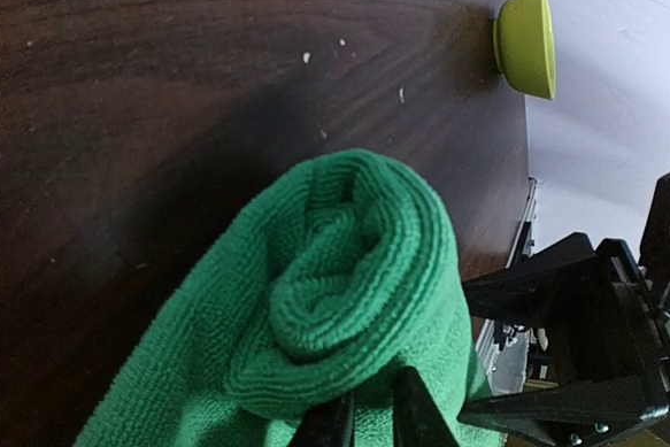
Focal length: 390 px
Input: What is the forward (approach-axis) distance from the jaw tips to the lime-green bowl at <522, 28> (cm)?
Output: The approach-axis offset between the TCP and the lime-green bowl at <522, 28> is 27 cm.
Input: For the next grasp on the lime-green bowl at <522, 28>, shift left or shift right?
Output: The lime-green bowl at <522, 28> is positioned to the gripper's right.
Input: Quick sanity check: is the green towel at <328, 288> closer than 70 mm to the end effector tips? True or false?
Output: true
